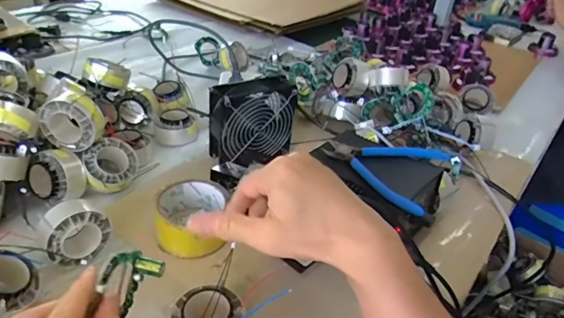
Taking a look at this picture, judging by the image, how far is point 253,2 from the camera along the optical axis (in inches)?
59.65

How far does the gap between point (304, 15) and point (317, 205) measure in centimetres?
123.6

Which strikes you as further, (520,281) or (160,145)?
(520,281)

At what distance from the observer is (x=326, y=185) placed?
1.105 ft

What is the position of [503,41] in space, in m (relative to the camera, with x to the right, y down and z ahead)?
(0.614, -0.325, 1.157)

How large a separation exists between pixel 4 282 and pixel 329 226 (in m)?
0.32

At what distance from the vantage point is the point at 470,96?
786mm

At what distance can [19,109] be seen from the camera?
47.8 cm

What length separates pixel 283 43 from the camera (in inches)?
44.91

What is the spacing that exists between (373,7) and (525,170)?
37.26 inches

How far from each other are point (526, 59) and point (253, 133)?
88.7cm

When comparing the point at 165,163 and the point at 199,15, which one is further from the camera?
the point at 199,15

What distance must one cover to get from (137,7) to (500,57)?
106.7 cm

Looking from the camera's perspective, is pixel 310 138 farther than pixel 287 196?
Yes

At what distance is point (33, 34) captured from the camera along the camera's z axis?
87.8 centimetres

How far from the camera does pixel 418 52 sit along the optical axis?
39.31 inches

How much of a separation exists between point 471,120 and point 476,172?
0.09m

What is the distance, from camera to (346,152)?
496mm

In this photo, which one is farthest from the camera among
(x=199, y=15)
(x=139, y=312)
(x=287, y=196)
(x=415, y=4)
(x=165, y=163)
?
(x=415, y=4)

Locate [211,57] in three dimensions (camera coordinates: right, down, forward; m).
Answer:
(-0.152, -0.221, 0.906)

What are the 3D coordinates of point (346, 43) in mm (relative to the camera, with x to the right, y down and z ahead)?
(127, -227, 824)

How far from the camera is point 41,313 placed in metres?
0.25

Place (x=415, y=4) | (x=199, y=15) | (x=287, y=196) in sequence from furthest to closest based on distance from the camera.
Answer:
1. (x=415, y=4)
2. (x=199, y=15)
3. (x=287, y=196)
